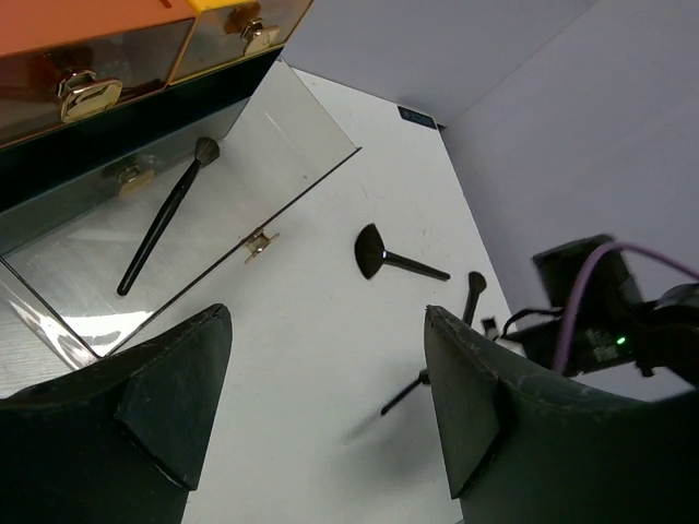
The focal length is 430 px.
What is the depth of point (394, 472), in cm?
49.8
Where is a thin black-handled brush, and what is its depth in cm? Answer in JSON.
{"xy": [208, 152], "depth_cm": 39.7}
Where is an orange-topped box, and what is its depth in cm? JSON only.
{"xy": [76, 57], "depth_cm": 22.1}
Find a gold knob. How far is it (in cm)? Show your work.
Location: (85, 97)
Edges: (60, 100), (122, 84)
Apparent size = √((122 − 60)² + (100 − 84)²) = 64 px
True size ≈ 3.5 cm
Distance = focal length × true size ÷ apparent size = 430 × 3.5 ÷ 64 = 23.5 cm
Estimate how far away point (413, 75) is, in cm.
79.1
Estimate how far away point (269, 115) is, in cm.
62.1
